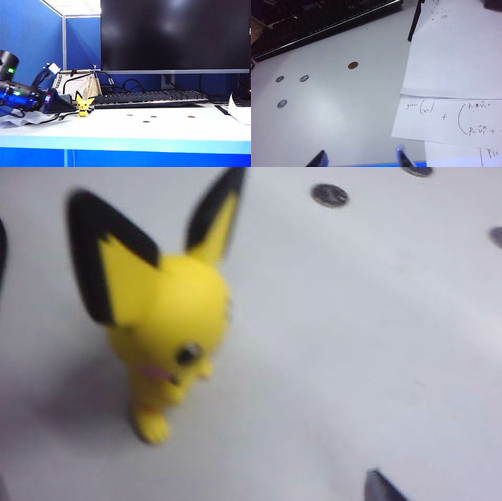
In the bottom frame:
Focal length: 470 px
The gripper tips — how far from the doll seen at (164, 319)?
3.2 cm
